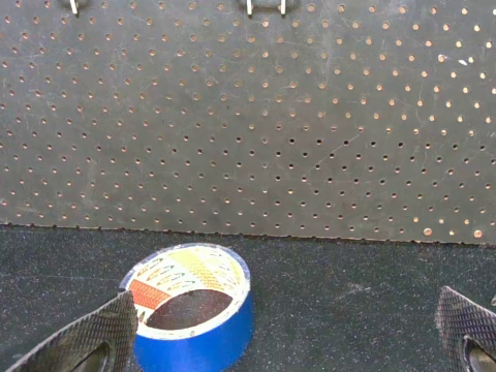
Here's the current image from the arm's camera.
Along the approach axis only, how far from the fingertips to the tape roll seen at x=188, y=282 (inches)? 5.5
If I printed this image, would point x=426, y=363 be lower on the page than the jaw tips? yes
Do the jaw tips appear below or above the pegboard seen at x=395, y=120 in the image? below
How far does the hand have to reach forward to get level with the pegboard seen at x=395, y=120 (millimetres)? 236
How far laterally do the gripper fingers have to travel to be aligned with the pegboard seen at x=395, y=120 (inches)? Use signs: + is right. +3.8
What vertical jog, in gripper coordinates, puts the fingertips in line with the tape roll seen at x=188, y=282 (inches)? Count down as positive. +5.2
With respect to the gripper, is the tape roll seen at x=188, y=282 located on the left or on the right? left
